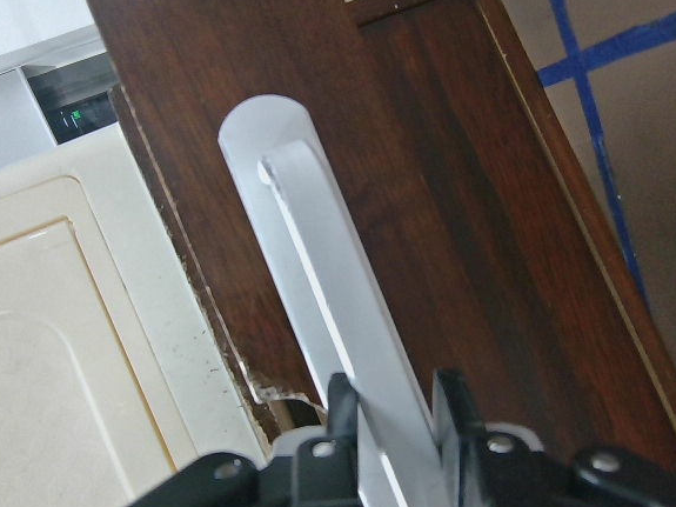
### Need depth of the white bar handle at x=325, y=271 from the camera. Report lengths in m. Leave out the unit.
0.140

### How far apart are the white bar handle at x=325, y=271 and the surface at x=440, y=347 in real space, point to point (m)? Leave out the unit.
0.063

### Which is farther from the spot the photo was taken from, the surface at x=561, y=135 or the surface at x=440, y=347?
surface at x=561, y=135

